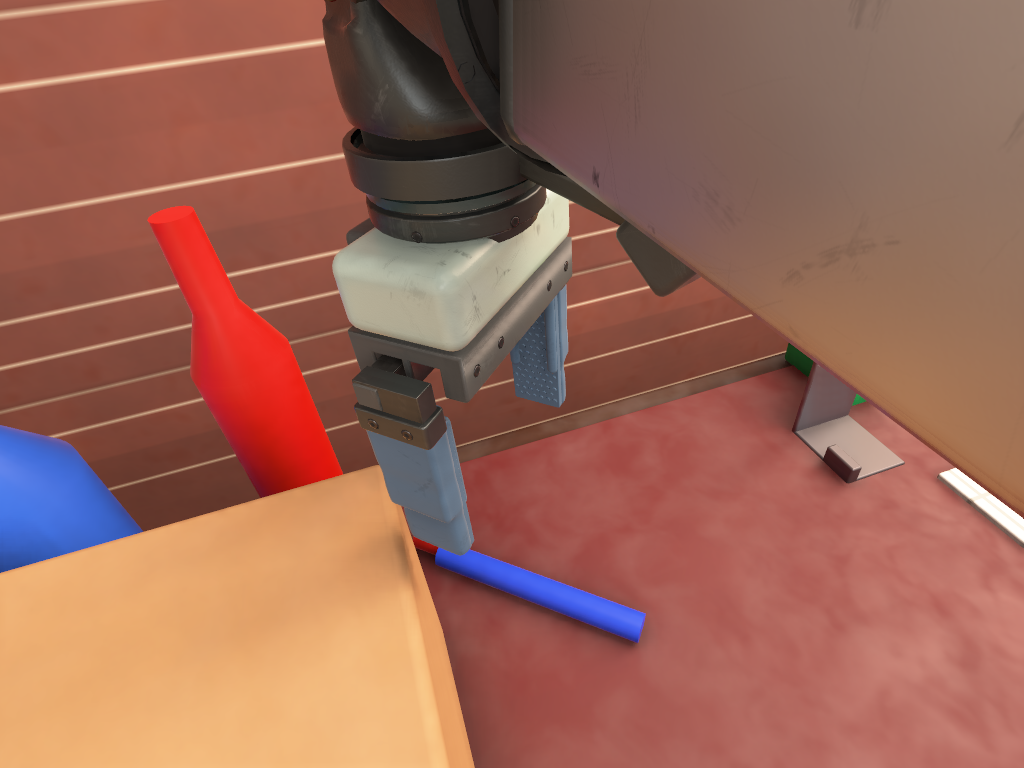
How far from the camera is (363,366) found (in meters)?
0.211

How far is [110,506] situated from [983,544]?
61.3 cm

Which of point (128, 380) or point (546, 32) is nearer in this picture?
point (546, 32)

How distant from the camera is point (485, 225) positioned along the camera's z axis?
0.179 m

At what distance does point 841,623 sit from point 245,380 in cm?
42.7

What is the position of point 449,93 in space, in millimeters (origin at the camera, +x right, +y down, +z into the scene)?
(-17, -78, 152)

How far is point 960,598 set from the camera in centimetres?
39.1

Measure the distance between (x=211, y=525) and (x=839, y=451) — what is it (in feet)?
1.544

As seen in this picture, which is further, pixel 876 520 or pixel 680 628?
pixel 876 520

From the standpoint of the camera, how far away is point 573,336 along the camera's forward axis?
1.147 meters

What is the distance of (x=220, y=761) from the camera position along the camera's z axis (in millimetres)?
192

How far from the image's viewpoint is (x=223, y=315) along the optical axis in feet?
1.131

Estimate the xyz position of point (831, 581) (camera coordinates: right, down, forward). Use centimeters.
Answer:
(23.1, 14.3, 40.8)

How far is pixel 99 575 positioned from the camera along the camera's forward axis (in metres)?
0.254

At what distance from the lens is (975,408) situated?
46mm

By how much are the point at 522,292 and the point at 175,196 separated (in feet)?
2.524

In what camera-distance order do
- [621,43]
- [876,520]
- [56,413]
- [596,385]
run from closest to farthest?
[621,43]
[876,520]
[56,413]
[596,385]

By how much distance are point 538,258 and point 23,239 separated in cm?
86.6

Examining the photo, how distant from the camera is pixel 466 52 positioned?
3.47 inches

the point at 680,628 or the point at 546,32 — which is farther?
the point at 680,628

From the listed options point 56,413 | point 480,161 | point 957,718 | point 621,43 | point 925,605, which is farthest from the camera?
point 56,413

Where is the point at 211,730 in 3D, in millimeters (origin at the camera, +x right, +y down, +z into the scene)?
(-106, 122, 200)

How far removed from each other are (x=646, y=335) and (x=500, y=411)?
352mm
